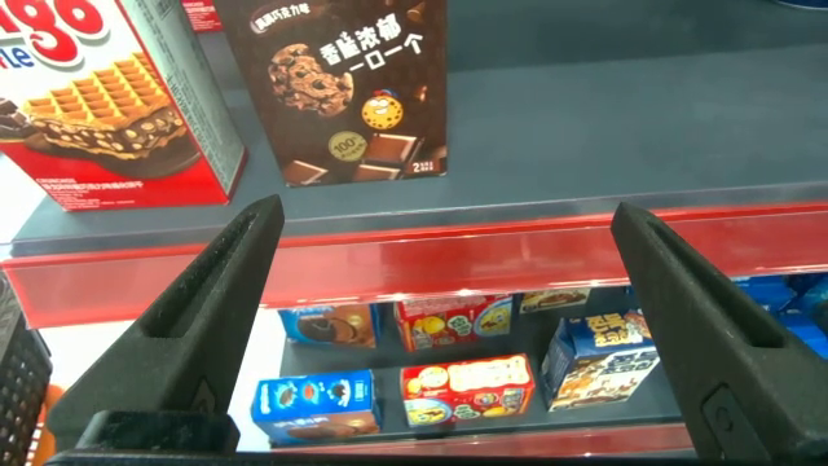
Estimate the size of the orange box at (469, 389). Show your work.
Physical size ≈ 14.0 cm
Opposite edges: (402, 398), (533, 382)
Size in pixels = √((533 - 402)² + (398 - 382)²) = 132 px
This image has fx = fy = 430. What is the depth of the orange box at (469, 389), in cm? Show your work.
Depth = focal length × physical size / size in pixels = 430 × 14.0 / 132 = 45.6 cm
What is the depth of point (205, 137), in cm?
20.4
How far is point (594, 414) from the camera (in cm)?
49.0
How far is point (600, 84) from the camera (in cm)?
27.6
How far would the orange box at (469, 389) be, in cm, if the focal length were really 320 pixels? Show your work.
Depth = focal length × physical size / size in pixels = 320 × 14.0 / 132 = 33.9 cm
